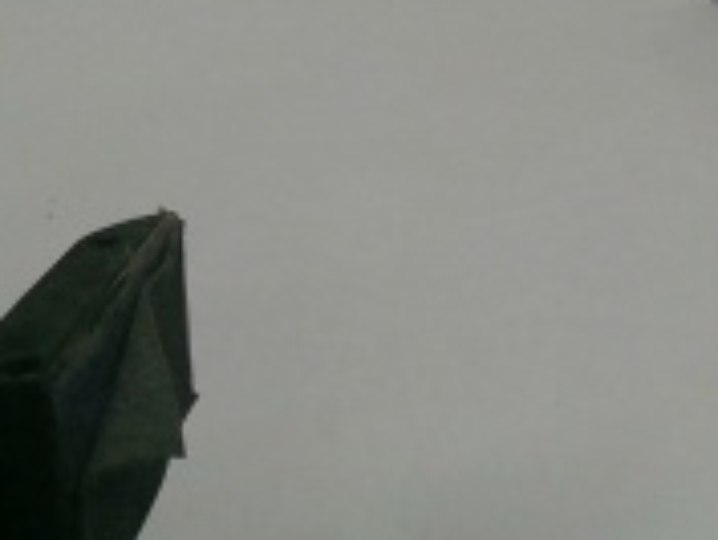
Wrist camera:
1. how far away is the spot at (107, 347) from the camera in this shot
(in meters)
0.078
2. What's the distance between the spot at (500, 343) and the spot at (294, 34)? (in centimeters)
15.7
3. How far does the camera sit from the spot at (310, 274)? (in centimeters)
23.4
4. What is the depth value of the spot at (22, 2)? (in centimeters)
31.7
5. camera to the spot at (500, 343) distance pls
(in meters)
0.225
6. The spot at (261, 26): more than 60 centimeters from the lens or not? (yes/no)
no
